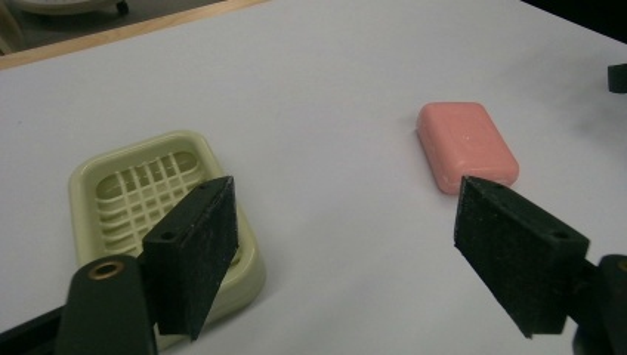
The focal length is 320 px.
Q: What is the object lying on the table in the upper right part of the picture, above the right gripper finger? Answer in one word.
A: Soap
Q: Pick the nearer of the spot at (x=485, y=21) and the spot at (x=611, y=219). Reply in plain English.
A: Comparing the spot at (x=485, y=21) with the spot at (x=611, y=219), the nearer to the camera is the spot at (x=611, y=219).
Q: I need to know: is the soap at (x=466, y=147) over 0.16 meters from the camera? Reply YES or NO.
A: YES
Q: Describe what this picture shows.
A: A robot gripper's two dark fingers reach over a white table that holds a pale green soap dish on the left and a pink bar of soap on the right.
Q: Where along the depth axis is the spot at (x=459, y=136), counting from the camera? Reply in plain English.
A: Along the camera's viewing axis, the spot at (x=459, y=136) is 0.233 meters out.
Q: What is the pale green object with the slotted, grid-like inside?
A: It is a plastic soap dish.
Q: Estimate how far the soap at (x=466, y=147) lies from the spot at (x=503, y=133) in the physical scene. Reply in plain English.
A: The distance separating the spot at (x=503, y=133) and the soap at (x=466, y=147) is roughly 0.078 meters.
